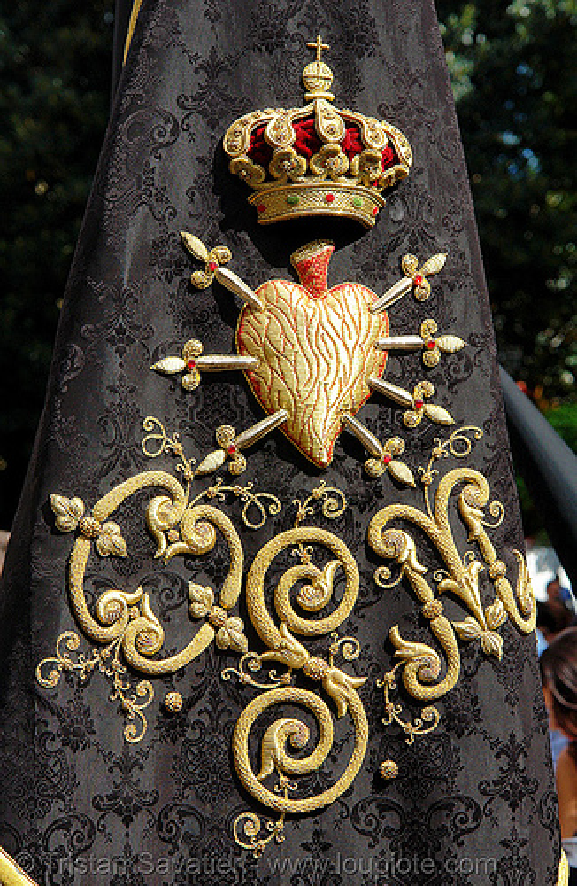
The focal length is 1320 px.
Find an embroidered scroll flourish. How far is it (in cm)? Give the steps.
Location: (298, 665)
Opposite edges: (280, 839), (323, 484)
Size in the image = sqrt((323 - 280)**2 + (839 - 484)**2) = 358 px
Physical size ~ 30.0 cm
Depth = focal length * physical size / size in the image = 1320 * 30.0 / 358 = 110.6 cm
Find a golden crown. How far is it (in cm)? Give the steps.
Location: (317, 155)
Opposite edges: (223, 146), (409, 165)
Size in the image = sqrt((409 - 223)**2 + (165 - 146)**2) = 187 px
Physical size ~ 15.9 cm
Depth = focal length * physical size / size in the image = 1320 * 15.9 / 187 = 112.2 cm
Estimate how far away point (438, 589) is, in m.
1.153
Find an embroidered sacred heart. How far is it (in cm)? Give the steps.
Location: (312, 351)
Opposite edges: (310, 243), (319, 466)
Size in the image = sqrt((319 - 310)**2 + (466 - 243)**2) = 223 px
Physical size ~ 19.1 cm
Depth = focal length * physical size / size in the image = 1320 * 19.1 / 223 = 113.1 cm
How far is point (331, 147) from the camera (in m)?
1.103
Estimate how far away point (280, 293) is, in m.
1.135
